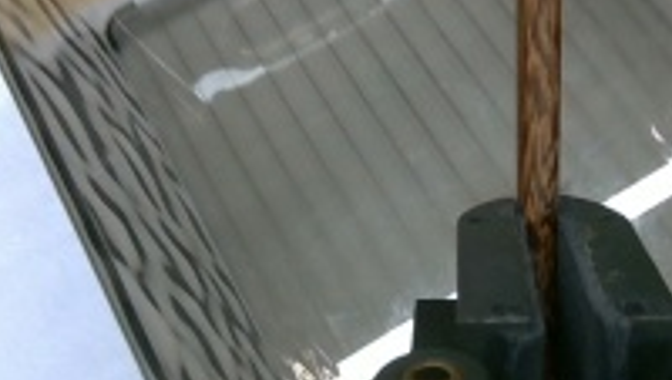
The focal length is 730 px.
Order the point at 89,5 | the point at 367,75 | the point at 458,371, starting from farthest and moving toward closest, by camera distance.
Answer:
the point at 89,5
the point at 367,75
the point at 458,371

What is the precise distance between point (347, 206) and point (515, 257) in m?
0.13

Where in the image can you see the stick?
(539, 21)

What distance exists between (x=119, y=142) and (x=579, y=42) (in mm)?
131

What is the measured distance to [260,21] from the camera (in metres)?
0.24

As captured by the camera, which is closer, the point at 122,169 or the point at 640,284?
the point at 640,284

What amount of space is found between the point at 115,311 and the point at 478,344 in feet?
0.26

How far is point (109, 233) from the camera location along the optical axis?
0.15 m

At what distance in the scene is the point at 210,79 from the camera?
241mm

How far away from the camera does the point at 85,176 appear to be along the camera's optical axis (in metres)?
0.16

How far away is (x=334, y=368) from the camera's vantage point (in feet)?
0.65

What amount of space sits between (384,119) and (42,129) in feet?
0.32

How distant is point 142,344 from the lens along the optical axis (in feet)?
0.43

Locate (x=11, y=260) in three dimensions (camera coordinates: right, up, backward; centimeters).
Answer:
(-9.5, -2.1, -24.0)

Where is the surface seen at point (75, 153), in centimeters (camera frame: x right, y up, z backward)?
(-5.2, 0.7, -16.3)

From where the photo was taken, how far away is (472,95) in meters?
0.21

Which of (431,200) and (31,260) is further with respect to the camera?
(31,260)

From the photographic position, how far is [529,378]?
7.4cm
